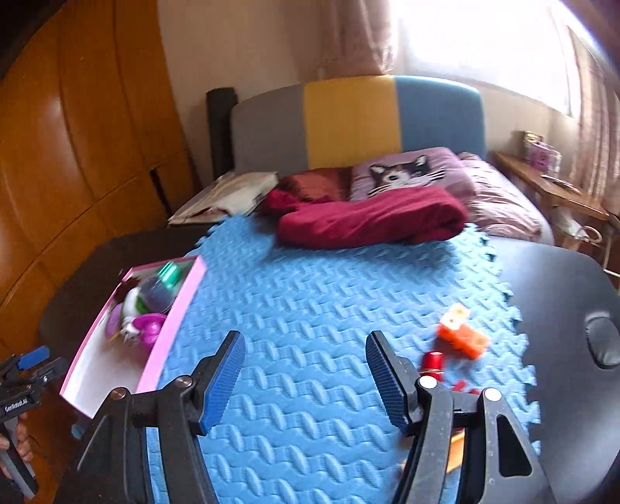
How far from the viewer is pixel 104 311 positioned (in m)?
0.309

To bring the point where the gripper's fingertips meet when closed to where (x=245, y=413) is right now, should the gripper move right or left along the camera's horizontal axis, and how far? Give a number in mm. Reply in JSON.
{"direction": "left", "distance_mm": 58}

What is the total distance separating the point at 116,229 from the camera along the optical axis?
2.911 feet

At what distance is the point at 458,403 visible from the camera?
63 millimetres

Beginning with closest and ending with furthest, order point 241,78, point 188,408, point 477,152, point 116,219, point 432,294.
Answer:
point 188,408 → point 432,294 → point 477,152 → point 116,219 → point 241,78

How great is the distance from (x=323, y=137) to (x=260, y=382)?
91.0 cm

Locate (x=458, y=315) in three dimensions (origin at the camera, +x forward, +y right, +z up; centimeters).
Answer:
(21.5, 16.7, -4.9)

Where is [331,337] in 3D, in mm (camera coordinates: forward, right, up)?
(252, 29, -73)

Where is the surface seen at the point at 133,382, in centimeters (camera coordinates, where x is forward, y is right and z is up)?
(22.4, -22.2, -14.4)

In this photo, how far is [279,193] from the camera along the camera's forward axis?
0.522 m

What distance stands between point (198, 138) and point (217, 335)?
146.0 centimetres

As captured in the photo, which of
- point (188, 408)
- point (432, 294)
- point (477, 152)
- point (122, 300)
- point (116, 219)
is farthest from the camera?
point (116, 219)

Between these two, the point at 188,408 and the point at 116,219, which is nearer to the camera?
the point at 188,408

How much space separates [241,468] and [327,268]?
27.6 cm

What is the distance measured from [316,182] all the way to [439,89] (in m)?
0.653

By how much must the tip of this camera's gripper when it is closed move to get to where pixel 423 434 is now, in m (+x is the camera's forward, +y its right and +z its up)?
(-0.080, 0.033, -0.010)

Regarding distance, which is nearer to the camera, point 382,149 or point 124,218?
point 382,149

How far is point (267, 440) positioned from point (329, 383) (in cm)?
8.2

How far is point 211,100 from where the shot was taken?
94.1 centimetres

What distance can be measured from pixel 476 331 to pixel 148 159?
1.484 m

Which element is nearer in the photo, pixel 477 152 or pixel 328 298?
pixel 328 298

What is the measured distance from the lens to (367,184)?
0.707 m

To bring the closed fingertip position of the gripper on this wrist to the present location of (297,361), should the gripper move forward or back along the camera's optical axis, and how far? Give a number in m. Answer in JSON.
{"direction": "forward", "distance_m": 0.106}

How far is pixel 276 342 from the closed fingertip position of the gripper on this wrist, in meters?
0.140

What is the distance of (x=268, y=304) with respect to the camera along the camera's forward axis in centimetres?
30.5

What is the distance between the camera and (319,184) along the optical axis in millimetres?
680

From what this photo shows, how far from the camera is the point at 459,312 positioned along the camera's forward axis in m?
0.219
